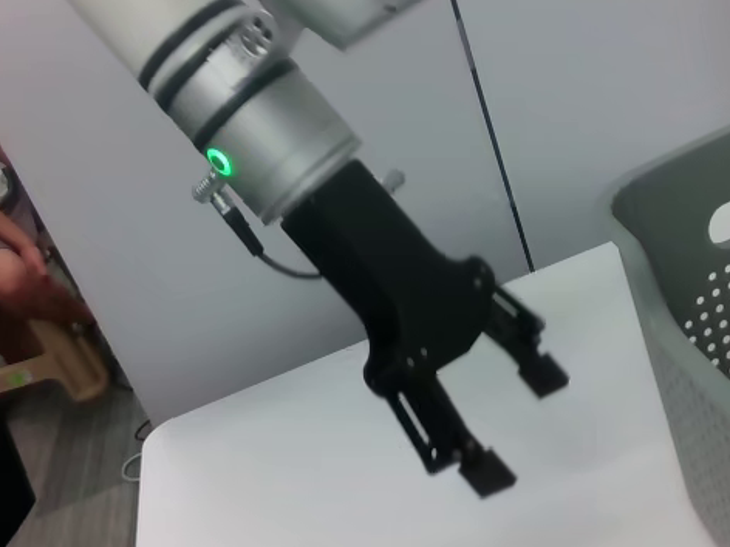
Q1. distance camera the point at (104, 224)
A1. 799 millimetres

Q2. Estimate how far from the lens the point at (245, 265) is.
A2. 828 millimetres

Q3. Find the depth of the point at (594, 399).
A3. 633 millimetres

